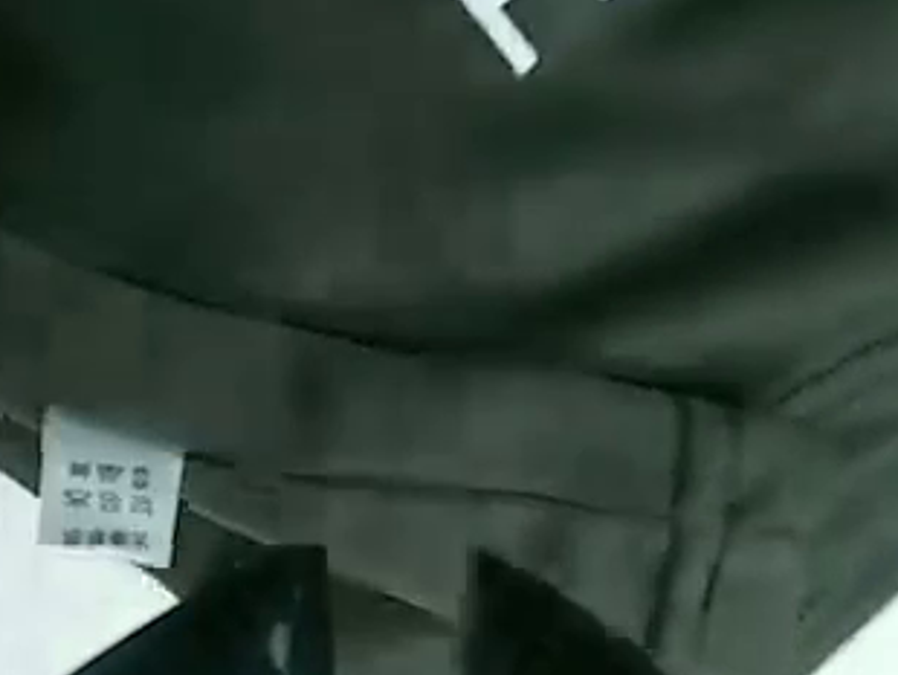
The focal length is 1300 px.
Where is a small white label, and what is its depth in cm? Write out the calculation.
Location: (108, 488)
Endpoints: (42, 475), (178, 505)
Apparent size = sqrt((178 - 42)^2 + (505 - 475)^2) = 139 px
Real size: about 1.6 cm
Distance = focal length * real size / apparent size = 1300 * 1.6 / 139 = 15.0 cm
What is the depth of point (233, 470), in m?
0.153
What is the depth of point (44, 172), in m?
0.150
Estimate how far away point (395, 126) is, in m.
0.152
